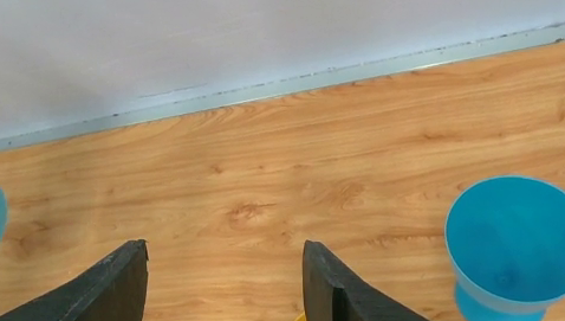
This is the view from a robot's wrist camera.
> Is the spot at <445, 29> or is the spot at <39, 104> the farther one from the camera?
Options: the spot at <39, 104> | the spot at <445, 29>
the spot at <39, 104>
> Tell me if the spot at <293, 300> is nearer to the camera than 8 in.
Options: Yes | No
No
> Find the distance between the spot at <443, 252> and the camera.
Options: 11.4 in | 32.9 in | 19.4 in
19.4 in
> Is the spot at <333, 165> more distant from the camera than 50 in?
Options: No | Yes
No
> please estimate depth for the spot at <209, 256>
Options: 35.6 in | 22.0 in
22.0 in
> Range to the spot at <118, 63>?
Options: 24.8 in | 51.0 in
24.8 in
